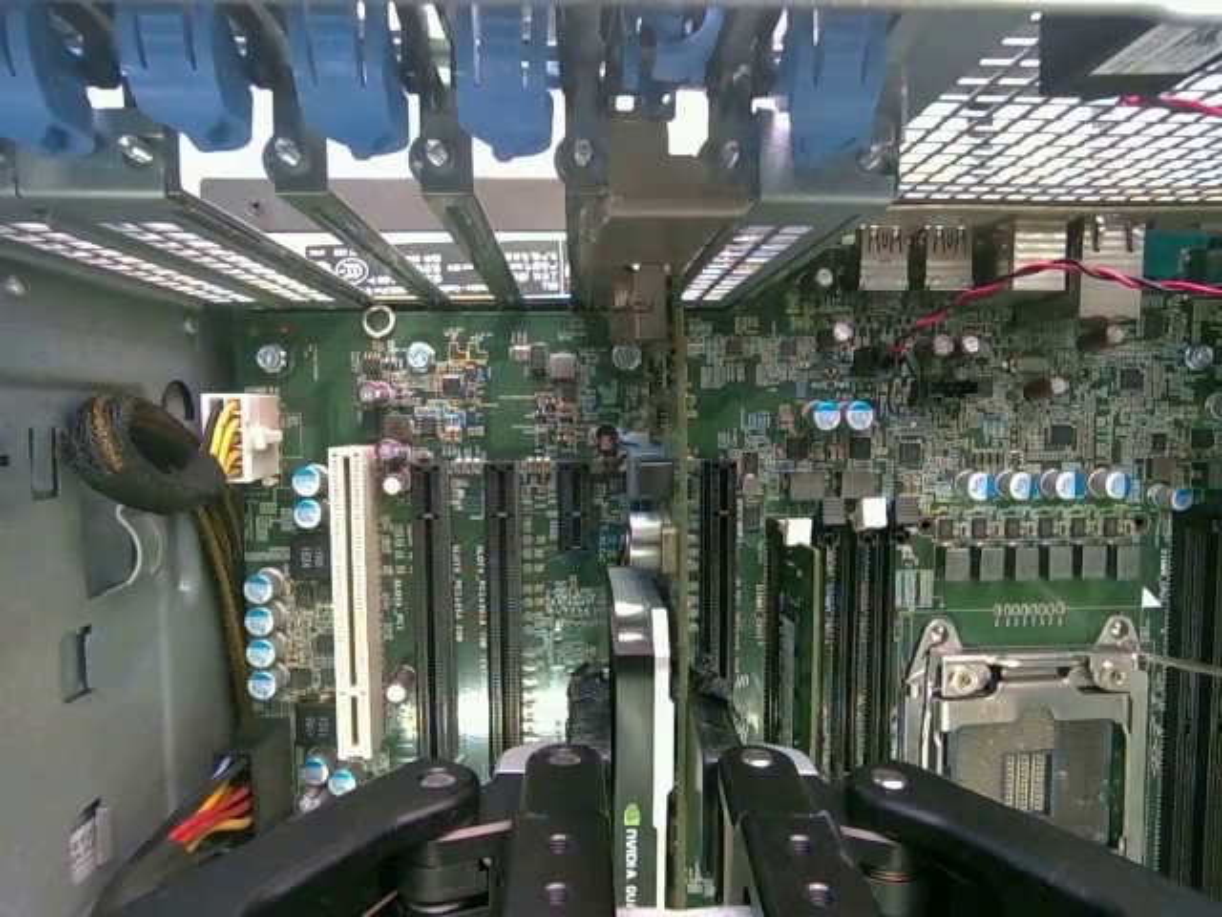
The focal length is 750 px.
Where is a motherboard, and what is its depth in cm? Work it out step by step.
Location: (902, 533)
Edges: (246, 507), (1170, 568)
Size in the image = √((1170 - 246)² + (568 - 507)²) = 926 px
Real size ≈ 28.1 cm
Depth = focal length × real size / size in the image = 750 × 28.1 / 926 = 22.8 cm
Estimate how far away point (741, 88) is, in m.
0.11
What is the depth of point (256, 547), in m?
0.22
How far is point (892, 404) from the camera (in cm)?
22.3
